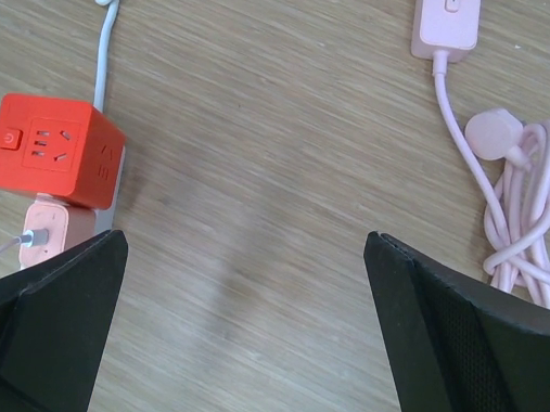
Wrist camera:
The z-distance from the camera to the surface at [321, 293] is 0.323 meters.
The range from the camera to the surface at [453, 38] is 0.324 meters.
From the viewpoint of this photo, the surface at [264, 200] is 0.332 meters away.
